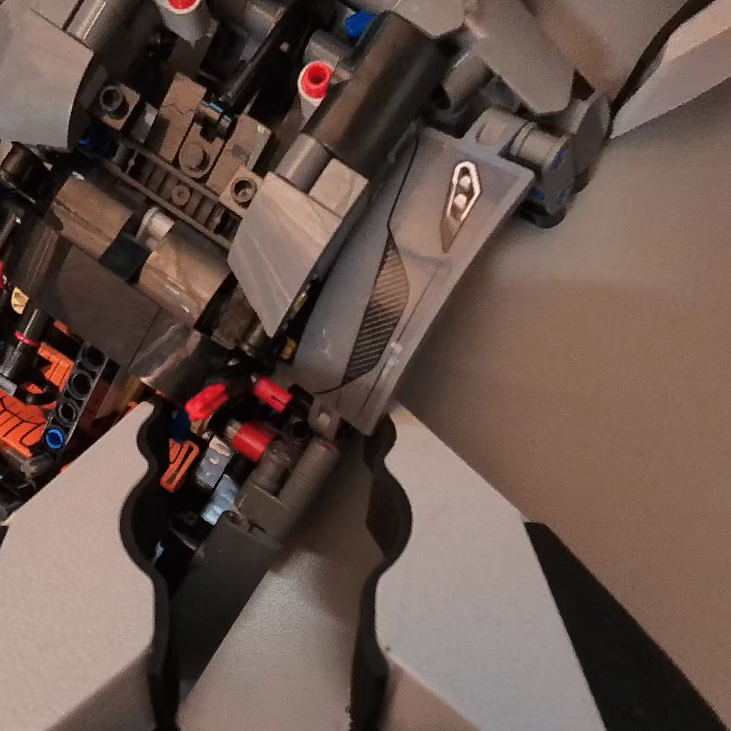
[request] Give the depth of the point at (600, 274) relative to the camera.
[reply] Estimated at 148 millimeters.
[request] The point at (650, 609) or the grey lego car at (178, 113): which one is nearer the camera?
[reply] Pretty sure it's the grey lego car at (178, 113).
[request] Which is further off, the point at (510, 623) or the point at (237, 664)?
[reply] That's the point at (237, 664).
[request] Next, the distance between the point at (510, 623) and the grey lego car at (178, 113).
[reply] Somewhere around 112 millimeters.
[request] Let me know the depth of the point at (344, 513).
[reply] 159 millimeters, roughly.
